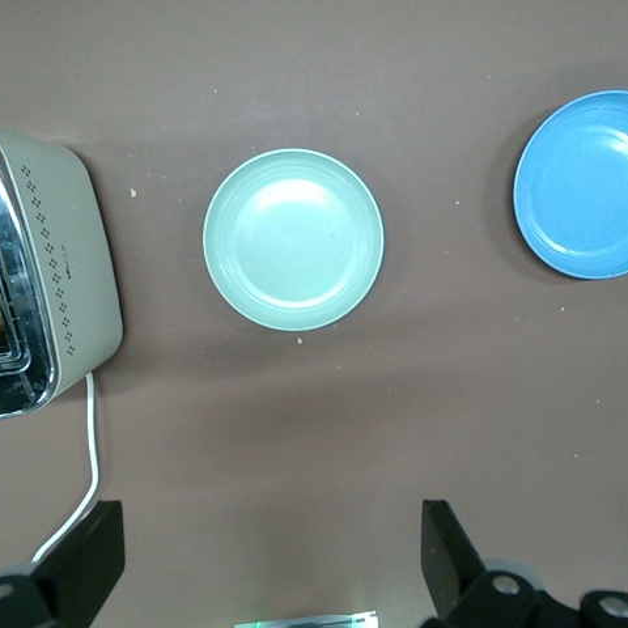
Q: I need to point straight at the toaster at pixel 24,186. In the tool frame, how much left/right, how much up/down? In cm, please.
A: It's 22.3 cm left and 14.9 cm up.
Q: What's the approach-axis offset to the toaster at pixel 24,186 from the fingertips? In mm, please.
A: 264 mm.
